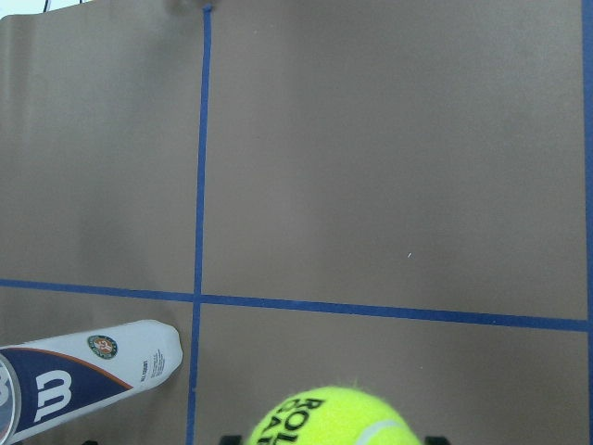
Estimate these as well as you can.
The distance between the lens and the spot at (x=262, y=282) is 47.2 cm.
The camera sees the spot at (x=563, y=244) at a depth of 37.6 cm.
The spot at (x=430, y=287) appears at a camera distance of 41.2 cm.
